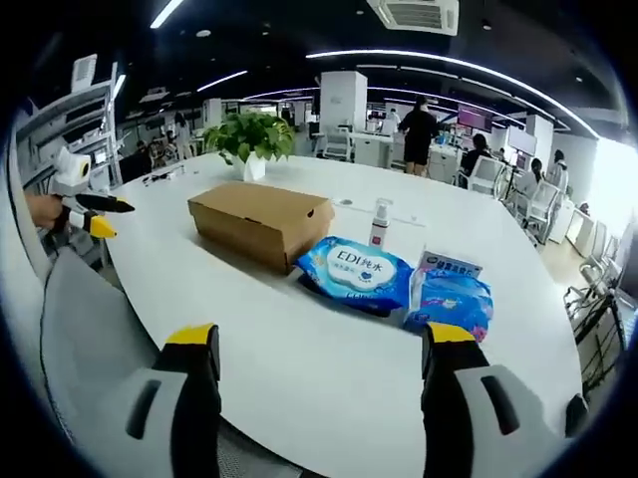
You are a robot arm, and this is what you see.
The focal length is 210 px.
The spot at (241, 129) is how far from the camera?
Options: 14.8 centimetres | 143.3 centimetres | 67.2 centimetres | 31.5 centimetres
67.2 centimetres
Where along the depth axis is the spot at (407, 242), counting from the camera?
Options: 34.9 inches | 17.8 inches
17.8 inches
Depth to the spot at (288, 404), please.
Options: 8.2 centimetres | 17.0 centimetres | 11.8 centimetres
17.0 centimetres
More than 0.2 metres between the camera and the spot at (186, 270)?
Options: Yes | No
Yes
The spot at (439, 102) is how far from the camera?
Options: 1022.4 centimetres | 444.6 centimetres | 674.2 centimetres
444.6 centimetres
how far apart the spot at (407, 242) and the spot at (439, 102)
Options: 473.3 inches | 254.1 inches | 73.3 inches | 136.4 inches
254.1 inches
